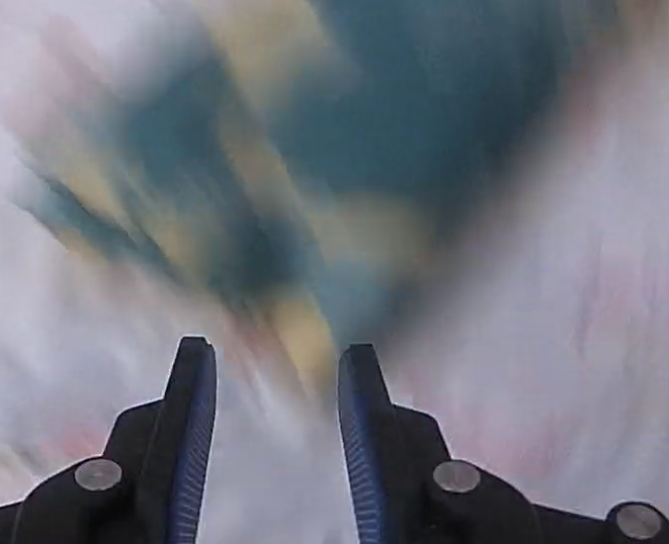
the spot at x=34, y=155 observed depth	23 cm
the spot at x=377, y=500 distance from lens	8 cm
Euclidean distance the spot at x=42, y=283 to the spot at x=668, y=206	26 cm
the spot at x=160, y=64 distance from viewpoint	24 cm
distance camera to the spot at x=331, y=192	24 cm
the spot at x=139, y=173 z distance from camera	23 cm
